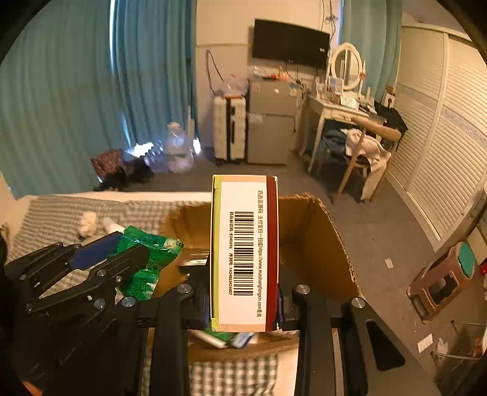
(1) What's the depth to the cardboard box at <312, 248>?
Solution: About 1.1 ft.
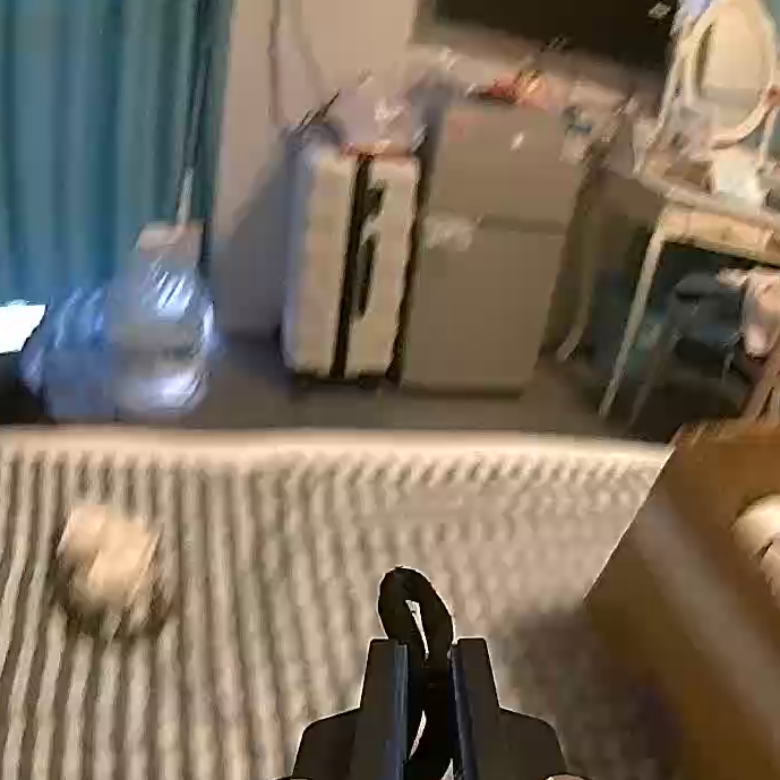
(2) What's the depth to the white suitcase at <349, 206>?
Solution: About 5.1 ft.
